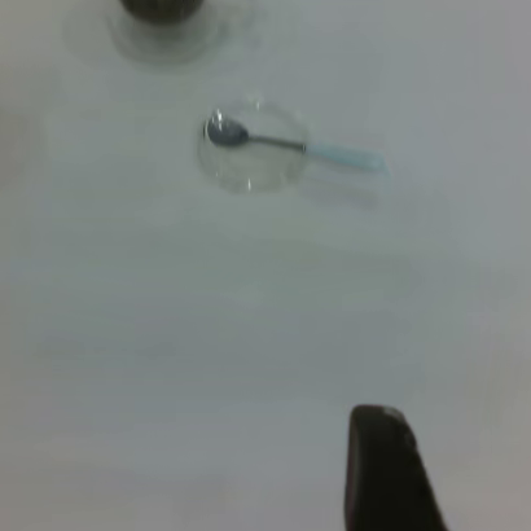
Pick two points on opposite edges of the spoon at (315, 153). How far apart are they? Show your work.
True span ~ 14.1 cm
Edges: (205, 124), (384, 172)
Apparent span = sqrt((384 - 205)**2 + (172 - 124)**2) = 185 px
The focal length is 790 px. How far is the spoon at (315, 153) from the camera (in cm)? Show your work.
Distance from the camera = focal length * true span / apparent span = 790 * 14.1 / 185 = 60.2 cm
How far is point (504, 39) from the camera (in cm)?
64.8
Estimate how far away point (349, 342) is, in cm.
51.4
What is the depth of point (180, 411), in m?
0.494
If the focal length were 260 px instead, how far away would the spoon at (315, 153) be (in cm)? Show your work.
Distance from the camera = focal length * true span / apparent span = 260 * 14.1 / 185 = 19.8 cm
